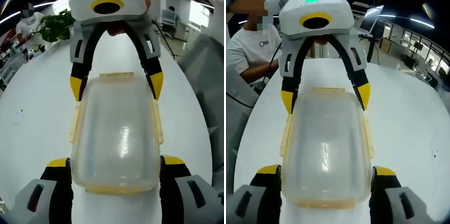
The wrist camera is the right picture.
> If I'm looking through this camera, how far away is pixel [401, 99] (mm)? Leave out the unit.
314
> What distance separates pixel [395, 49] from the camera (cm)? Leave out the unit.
309
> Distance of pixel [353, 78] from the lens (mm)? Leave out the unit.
133
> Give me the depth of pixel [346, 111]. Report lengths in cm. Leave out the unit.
18
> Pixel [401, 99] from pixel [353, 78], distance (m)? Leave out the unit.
0.28
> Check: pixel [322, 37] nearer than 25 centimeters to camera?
Yes.
